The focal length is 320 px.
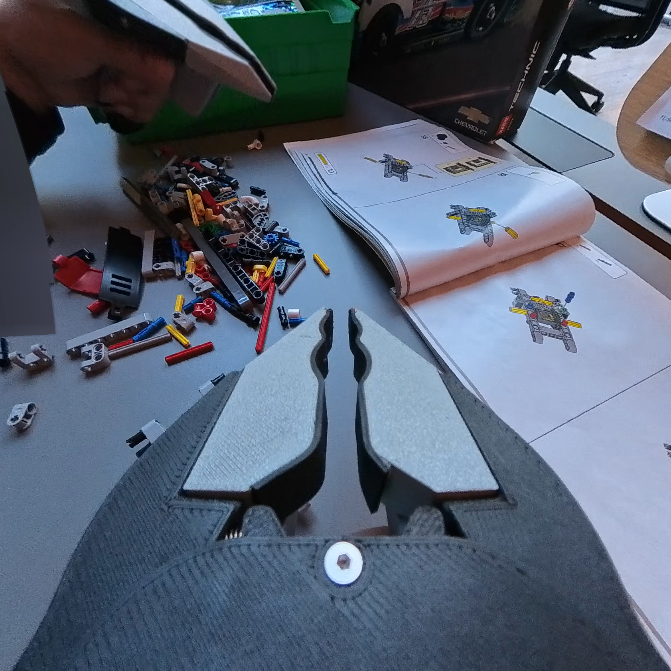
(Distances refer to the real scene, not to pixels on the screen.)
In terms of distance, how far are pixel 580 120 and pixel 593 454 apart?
0.475 meters

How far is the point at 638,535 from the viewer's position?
0.512 feet

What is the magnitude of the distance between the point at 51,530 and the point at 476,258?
309mm

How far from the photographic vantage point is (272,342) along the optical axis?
22.8 centimetres

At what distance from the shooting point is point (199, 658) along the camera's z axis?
0.131ft

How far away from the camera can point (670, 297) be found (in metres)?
0.252

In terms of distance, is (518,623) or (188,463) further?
(188,463)

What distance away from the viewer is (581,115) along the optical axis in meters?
0.444

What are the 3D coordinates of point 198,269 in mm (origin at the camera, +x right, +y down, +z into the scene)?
(-108, -51, 258)

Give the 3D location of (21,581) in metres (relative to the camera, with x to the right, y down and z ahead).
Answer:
(-0.147, 0.116, 0.151)

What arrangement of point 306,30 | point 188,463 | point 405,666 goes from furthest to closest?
1. point 306,30
2. point 188,463
3. point 405,666

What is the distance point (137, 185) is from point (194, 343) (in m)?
0.219

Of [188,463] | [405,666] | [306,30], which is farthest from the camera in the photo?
[306,30]

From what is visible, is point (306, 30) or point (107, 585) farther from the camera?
point (306, 30)

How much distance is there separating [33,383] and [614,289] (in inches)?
16.64

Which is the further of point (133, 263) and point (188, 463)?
point (133, 263)

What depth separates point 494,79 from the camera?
1.148ft

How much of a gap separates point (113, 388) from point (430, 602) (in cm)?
22.5

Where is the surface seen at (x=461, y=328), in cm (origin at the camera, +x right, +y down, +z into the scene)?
(9.1, -0.4, 23.0)

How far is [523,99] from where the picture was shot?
370 mm

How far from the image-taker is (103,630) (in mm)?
43

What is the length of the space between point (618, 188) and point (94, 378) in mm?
513

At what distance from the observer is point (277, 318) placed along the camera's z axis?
9.48 inches
